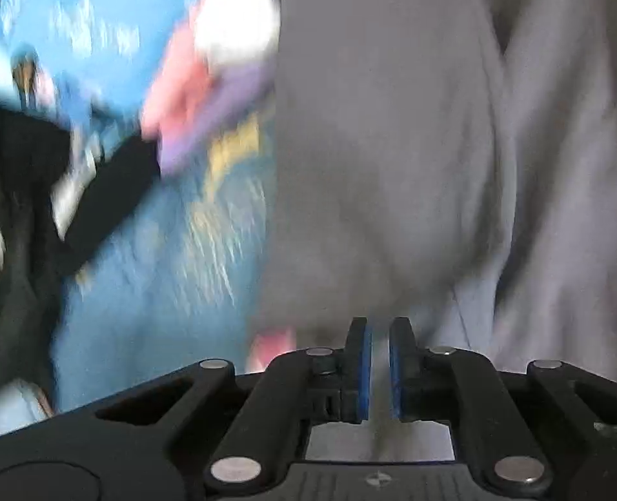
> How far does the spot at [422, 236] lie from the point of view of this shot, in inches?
roughly 7.9 inches
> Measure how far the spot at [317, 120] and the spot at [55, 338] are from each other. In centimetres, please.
roughly 55.9 centimetres
